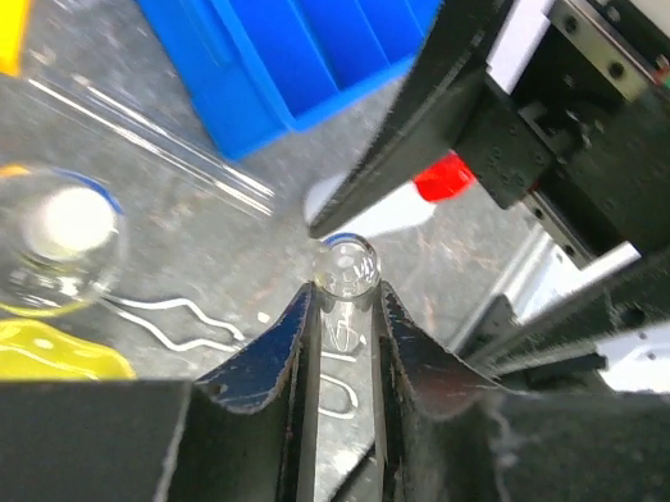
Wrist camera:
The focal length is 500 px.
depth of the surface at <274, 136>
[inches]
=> 13.5
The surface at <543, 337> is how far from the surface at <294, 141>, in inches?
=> 12.6
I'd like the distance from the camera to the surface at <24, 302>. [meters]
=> 0.280
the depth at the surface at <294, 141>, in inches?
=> 17.2
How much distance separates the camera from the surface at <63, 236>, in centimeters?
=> 20.9
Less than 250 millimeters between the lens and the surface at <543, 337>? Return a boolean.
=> true
